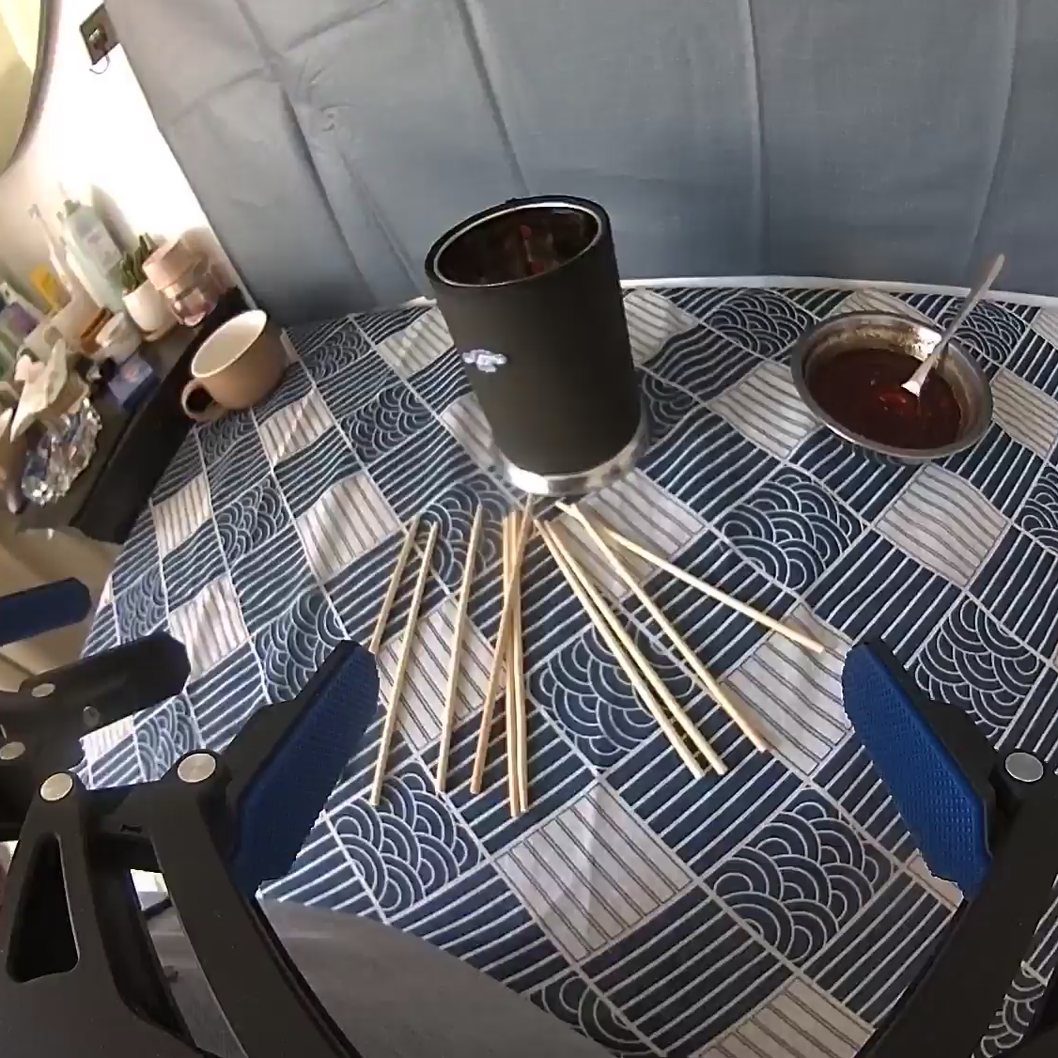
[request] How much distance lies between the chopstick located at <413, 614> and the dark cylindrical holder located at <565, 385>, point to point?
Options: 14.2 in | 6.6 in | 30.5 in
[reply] 6.6 in
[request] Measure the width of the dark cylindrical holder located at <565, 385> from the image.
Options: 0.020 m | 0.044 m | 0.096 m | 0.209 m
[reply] 0.096 m
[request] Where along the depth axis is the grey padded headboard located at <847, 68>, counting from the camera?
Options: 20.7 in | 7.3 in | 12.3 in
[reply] 12.3 in
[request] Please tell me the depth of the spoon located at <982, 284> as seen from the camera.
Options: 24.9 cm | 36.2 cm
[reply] 36.2 cm
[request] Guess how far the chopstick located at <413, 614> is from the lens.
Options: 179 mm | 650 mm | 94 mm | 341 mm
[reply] 341 mm
